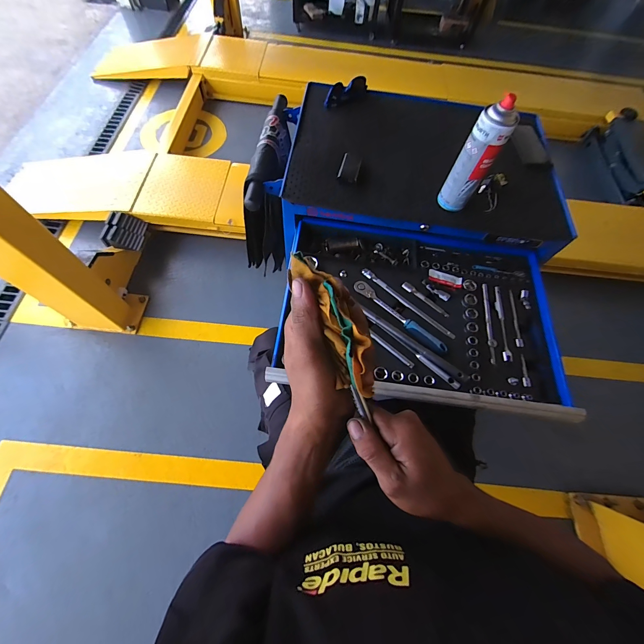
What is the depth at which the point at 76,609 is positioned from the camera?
107.3cm

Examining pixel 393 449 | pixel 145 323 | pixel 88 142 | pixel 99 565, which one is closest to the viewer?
pixel 393 449

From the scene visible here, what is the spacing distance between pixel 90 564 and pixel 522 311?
1700 mm

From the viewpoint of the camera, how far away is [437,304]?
0.68m

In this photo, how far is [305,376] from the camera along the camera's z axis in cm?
25.4

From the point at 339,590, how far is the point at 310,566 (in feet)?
0.15

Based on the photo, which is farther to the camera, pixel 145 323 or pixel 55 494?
pixel 145 323

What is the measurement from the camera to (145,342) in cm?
150.0

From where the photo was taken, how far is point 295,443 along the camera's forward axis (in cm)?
29.8

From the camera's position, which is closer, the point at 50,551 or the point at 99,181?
the point at 50,551

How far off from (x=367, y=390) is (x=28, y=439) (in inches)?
66.89

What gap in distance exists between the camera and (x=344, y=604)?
21.7 cm

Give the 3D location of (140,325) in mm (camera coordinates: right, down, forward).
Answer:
(-938, 18, 1528)

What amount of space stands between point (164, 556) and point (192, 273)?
4.244ft

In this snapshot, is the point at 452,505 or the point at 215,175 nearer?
the point at 452,505

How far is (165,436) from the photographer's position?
4.355ft

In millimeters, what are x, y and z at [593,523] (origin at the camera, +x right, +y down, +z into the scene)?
(1247, 923, 1354)

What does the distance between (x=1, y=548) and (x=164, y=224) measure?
1.52 metres

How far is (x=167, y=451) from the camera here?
4.261 ft

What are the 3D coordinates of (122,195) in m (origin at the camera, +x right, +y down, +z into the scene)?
(-1.147, -0.725, 1.696)

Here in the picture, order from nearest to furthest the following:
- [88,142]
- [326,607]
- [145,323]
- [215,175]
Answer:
[326,607] < [145,323] < [215,175] < [88,142]

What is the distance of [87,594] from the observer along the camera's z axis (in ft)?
3.58

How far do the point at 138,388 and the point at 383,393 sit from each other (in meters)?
1.33
